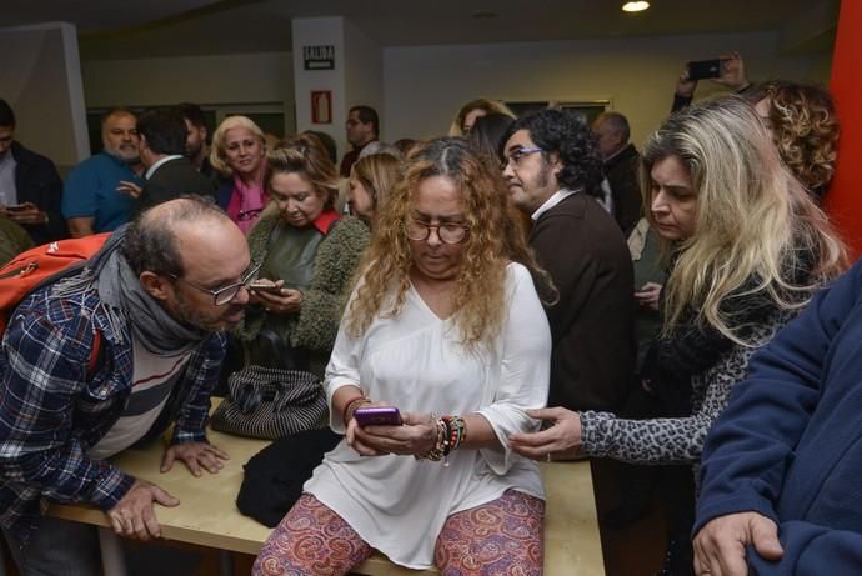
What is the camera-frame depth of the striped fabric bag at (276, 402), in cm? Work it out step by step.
Opposite edges: (215, 409), (327, 422)
True size across the view: about 36.2 cm
Apparent size = sqrt((327 - 215)^2 + (422 - 409)^2) = 113 px
Focal length: about 580 px
Distance = focal length * true size / apparent size = 580 * 36.2 / 113 = 185.8 cm
